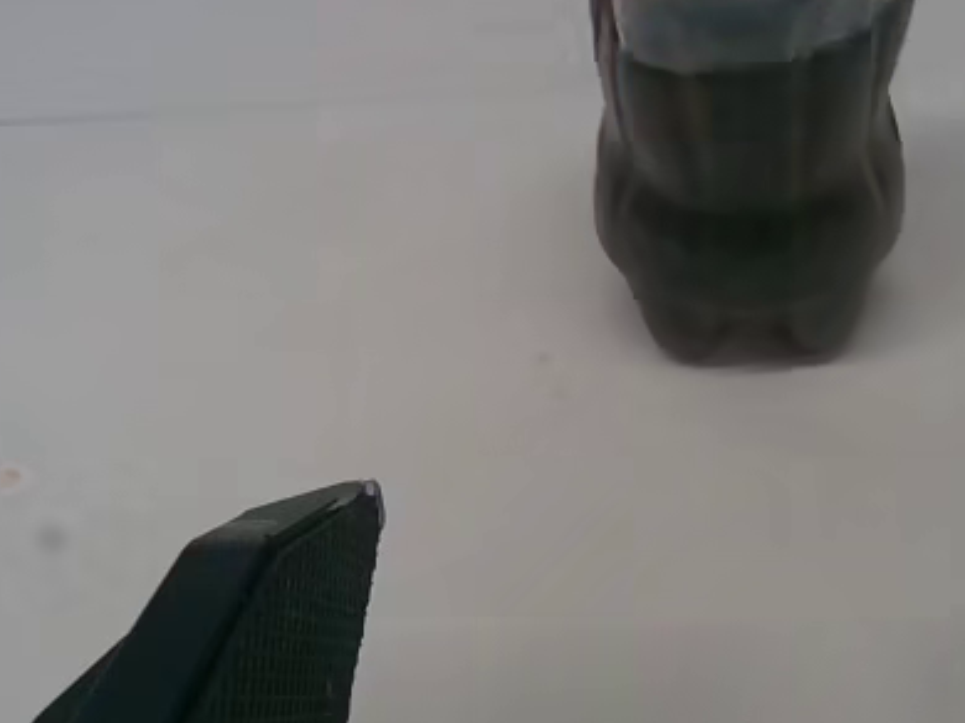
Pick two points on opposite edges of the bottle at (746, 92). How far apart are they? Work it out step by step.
Actual size ≈ 4.7 cm
Edge pixels: (604, 92), (887, 92)
Apparent size = 887 − 604 = 283 px
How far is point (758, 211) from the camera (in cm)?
16.8
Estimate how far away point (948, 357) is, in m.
0.187
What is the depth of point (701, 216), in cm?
17.0
